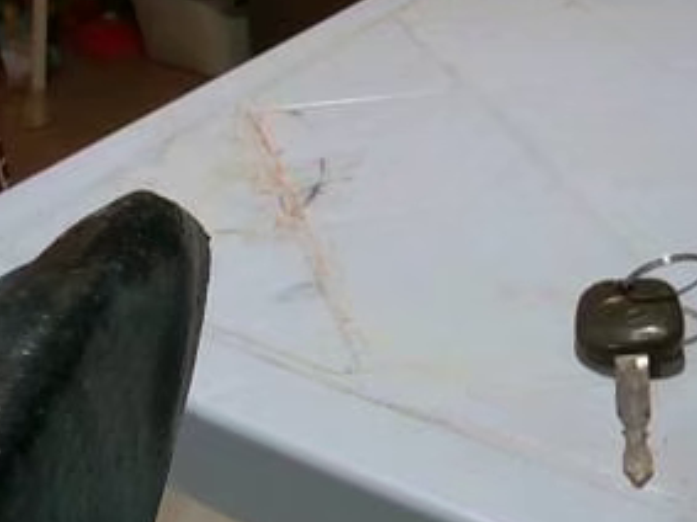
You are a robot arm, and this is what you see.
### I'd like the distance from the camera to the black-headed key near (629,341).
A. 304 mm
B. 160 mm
A

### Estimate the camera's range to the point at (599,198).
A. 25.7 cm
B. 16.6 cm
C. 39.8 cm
C

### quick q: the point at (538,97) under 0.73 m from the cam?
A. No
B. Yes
B

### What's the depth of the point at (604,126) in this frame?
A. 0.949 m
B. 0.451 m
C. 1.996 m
B

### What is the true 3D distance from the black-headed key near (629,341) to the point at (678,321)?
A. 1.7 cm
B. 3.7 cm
A

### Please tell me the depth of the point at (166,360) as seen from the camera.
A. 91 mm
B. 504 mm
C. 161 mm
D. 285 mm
A

